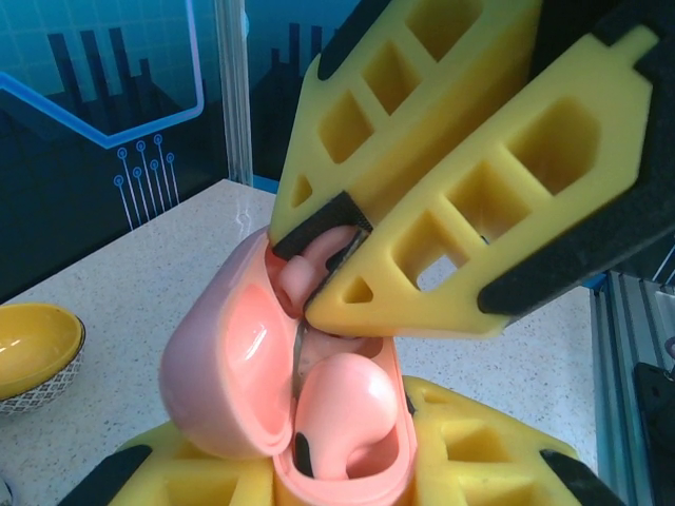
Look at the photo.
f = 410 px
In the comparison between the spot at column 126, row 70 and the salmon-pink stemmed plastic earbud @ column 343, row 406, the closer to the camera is the salmon-pink stemmed plastic earbud @ column 343, row 406.
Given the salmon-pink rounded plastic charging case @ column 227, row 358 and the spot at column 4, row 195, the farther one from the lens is the spot at column 4, row 195.
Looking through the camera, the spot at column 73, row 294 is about 55 centimetres away.
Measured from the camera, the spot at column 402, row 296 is 7 centimetres away.
